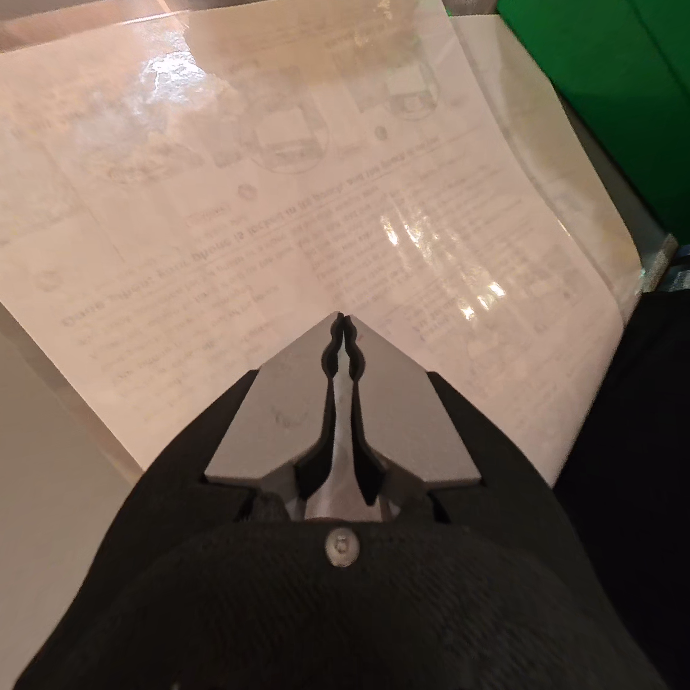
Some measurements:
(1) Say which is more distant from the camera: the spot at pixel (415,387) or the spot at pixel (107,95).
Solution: the spot at pixel (107,95)
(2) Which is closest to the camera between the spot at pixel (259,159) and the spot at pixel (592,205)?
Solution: the spot at pixel (259,159)
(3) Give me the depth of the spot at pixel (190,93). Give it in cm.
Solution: 13.2 centimeters
